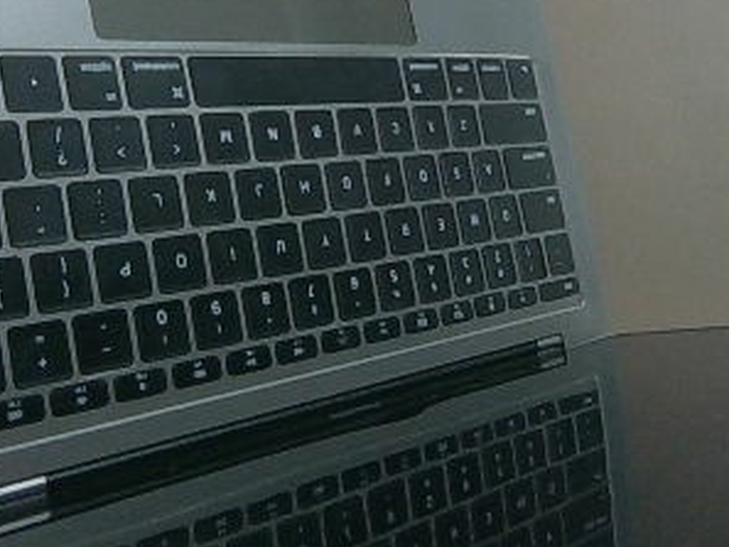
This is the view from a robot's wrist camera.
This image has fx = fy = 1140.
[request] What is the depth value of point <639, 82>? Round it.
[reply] 21 in
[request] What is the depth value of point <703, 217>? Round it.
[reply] 22 in
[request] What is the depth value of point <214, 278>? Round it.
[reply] 14 in
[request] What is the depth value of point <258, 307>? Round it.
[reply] 14 in
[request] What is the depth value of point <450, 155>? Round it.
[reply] 17 in
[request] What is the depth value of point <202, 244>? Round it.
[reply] 14 in
